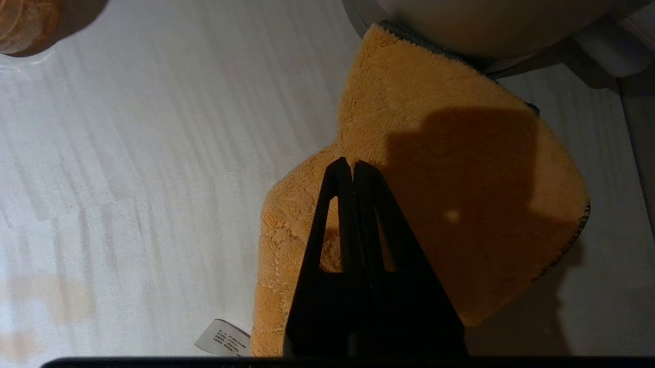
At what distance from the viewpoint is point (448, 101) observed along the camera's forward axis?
15.7 cm

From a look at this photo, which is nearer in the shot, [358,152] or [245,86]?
[358,152]

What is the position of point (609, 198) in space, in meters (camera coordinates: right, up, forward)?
(0.169, -0.008, 0.196)

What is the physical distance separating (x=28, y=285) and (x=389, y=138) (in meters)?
0.254

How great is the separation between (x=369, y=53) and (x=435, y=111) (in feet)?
0.144

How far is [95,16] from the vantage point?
21.3 centimetres

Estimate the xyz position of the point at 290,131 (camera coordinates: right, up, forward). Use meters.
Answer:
(-0.025, 0.034, 0.210)

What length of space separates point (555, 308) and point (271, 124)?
8.34 inches

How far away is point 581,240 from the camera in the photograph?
0.199 meters

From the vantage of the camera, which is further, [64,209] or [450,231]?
[64,209]

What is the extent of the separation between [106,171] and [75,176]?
0.068 ft

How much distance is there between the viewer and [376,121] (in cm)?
16.0

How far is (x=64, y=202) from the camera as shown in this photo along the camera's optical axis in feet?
0.709

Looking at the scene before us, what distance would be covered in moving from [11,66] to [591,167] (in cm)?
37.4

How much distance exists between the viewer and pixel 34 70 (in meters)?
0.214

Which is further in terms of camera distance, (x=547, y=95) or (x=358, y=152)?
(x=547, y=95)

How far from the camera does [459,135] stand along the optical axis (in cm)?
15.5

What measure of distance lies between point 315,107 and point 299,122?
0.046 feet

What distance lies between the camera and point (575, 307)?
0.658ft

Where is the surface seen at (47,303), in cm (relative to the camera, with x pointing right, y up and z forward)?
(-18.9, -8.0, 21.7)

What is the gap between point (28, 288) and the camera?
21.7cm
